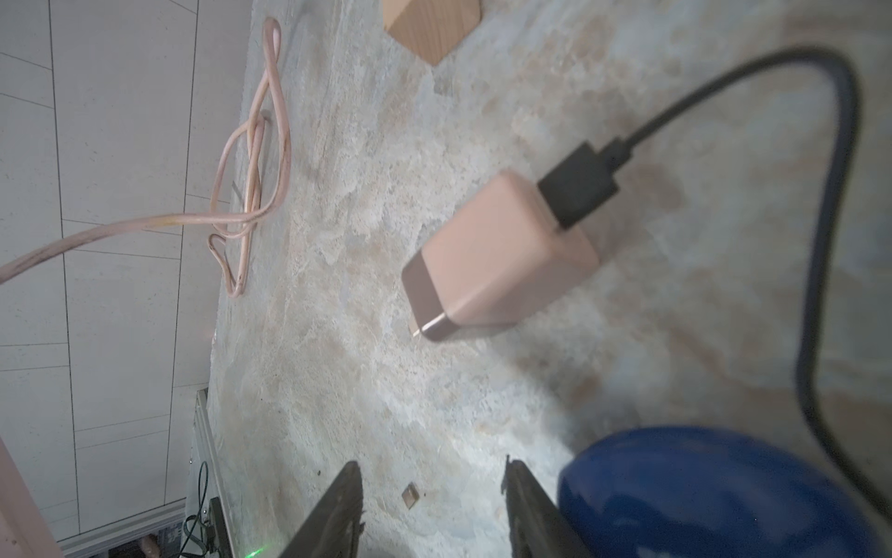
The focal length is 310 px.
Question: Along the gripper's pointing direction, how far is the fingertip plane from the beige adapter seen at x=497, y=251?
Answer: 1cm.

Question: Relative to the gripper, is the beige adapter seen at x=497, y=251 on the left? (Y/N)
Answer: N.

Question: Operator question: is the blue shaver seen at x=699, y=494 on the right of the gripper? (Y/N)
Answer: Y.

